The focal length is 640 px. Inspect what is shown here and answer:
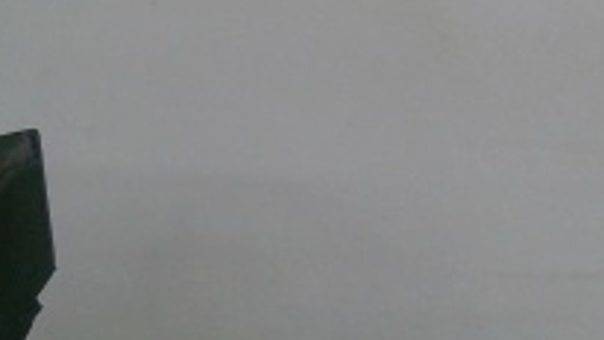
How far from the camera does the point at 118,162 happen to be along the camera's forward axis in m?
0.205

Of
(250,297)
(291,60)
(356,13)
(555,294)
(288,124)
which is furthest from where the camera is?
(356,13)

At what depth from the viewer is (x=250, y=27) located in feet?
0.866

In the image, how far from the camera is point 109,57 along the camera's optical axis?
0.776 ft

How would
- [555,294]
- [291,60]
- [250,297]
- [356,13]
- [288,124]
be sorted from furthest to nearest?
[356,13] > [291,60] > [288,124] > [555,294] > [250,297]

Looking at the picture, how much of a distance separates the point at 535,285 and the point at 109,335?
130 mm

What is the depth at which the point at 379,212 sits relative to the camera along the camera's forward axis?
213 mm

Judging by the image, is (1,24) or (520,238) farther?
(1,24)

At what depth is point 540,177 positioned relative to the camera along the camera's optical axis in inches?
9.38

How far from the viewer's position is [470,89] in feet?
0.866

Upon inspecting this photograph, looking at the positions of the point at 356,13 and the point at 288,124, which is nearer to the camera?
the point at 288,124

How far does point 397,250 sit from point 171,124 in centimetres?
8.7

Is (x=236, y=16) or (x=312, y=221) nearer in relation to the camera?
(x=312, y=221)

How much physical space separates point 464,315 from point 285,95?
102 millimetres

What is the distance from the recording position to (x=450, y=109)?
0.831 ft

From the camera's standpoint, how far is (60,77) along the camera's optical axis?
0.225m

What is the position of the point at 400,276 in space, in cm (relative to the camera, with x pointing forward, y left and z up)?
(19.8, -3.0, -3.3)

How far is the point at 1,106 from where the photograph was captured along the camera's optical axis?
0.691 ft

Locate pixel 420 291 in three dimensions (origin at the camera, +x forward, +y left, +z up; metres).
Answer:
(0.196, -0.036, -0.037)

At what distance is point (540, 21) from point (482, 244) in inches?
5.79

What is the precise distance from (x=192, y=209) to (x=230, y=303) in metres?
0.034

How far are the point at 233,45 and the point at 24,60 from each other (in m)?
0.079

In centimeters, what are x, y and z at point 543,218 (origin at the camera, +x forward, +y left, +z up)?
(22.5, -8.3, -1.7)
